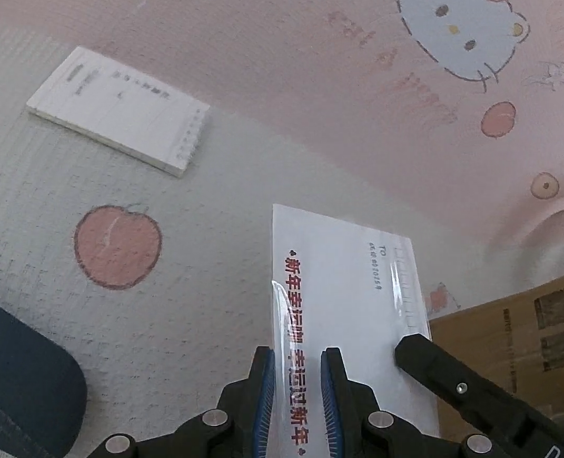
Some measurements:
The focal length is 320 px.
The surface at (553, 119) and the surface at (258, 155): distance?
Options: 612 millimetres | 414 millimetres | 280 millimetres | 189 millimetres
414 millimetres

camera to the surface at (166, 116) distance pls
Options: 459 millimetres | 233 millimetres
233 millimetres

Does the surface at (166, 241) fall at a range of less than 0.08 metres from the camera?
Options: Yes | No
No

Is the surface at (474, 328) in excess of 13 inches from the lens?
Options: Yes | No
No

